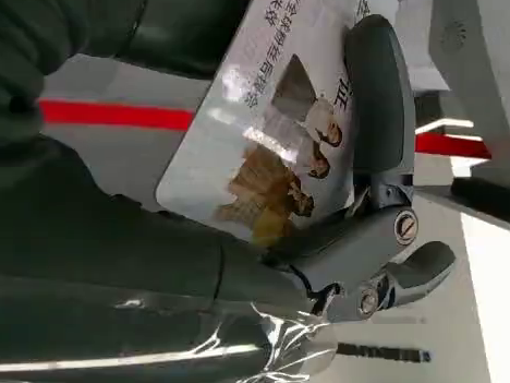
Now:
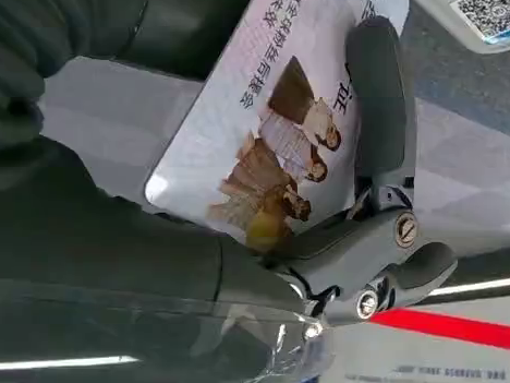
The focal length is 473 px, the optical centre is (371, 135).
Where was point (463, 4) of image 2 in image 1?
out of view
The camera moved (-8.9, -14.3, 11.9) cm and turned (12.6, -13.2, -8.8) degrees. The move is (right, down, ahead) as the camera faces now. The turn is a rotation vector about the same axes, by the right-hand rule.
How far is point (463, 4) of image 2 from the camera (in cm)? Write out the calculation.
Same point in image 1: out of view, so can't triangulate
Depth by eye ≈ 14.3 cm
